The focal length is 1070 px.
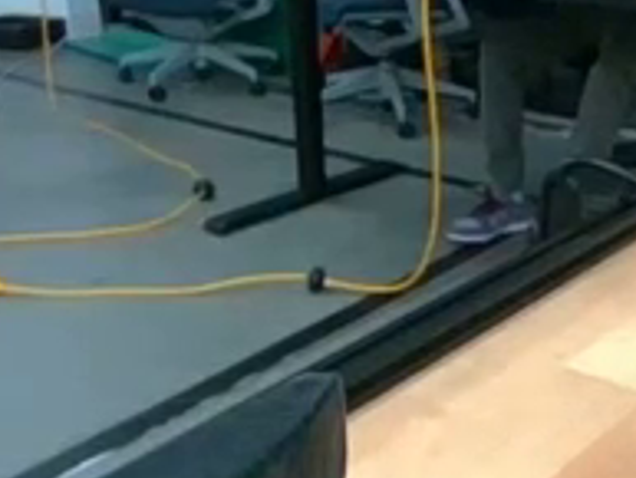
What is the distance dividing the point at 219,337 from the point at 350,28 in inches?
66.18

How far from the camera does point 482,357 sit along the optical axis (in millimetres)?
528

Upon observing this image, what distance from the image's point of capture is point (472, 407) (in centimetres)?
48.4

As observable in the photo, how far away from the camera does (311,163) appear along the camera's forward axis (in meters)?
3.344

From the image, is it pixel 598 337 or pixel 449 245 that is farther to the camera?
pixel 449 245

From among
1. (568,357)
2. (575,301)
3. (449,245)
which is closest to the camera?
(568,357)

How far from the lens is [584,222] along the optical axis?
65.2 centimetres

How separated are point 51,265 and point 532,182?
1378 millimetres

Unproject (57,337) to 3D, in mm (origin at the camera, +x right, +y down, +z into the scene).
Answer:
(-555, 221, 2564)

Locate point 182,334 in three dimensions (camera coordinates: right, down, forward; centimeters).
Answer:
(-28.7, 21.7, 254.6)

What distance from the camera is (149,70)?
469.4 centimetres

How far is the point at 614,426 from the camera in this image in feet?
1.505

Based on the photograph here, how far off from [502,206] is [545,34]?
83.0 cm

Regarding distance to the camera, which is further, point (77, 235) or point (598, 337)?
point (77, 235)

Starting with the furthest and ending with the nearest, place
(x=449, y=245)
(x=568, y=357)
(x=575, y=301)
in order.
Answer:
1. (x=449, y=245)
2. (x=575, y=301)
3. (x=568, y=357)

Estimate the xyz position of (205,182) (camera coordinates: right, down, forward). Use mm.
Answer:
(-327, -175, 3522)

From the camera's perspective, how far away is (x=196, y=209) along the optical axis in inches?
130.61

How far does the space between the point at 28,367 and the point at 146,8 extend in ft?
8.501

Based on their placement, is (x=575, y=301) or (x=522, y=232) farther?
(x=522, y=232)

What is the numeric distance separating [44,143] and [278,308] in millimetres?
1620

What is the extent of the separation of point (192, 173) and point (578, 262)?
3042 millimetres

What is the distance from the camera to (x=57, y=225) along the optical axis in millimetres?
3232

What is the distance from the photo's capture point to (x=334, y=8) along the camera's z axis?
12.607 ft
